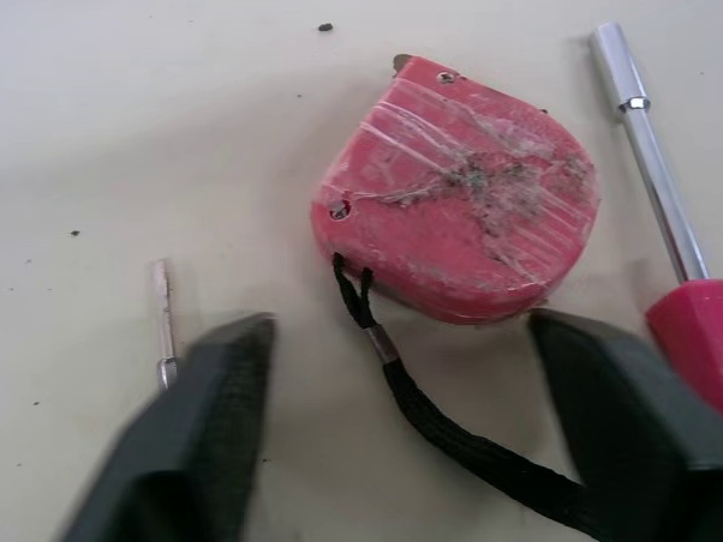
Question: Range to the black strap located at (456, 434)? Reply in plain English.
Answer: The z-distance from the camera to the black strap located at (456, 434) is 9.4 cm.

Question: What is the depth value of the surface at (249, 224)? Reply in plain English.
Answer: The depth of the surface at (249, 224) is 11.6 cm.

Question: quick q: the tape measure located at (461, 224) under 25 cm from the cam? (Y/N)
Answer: Y

